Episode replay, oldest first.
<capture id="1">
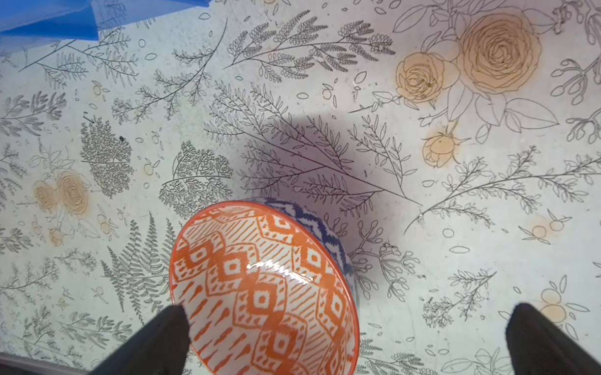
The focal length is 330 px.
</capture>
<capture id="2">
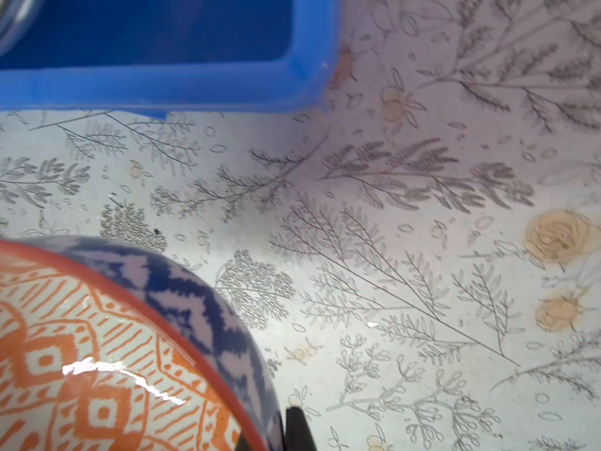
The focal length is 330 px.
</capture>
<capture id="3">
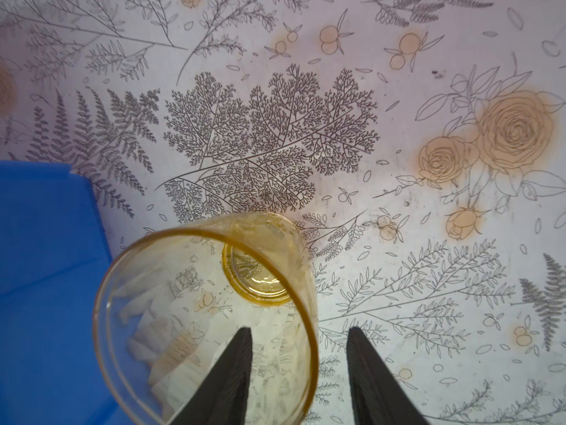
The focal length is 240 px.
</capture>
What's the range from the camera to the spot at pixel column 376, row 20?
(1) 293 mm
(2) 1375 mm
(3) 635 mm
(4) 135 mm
(4)
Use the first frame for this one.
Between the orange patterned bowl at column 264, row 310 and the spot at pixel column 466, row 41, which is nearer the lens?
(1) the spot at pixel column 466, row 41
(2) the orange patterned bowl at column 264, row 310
(1)
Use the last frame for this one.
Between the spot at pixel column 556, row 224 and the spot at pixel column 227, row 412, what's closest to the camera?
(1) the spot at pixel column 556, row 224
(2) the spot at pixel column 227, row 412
(2)
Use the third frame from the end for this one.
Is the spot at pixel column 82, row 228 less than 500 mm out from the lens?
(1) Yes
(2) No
(1)
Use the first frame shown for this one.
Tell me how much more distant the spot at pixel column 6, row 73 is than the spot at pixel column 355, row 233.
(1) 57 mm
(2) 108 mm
(2)
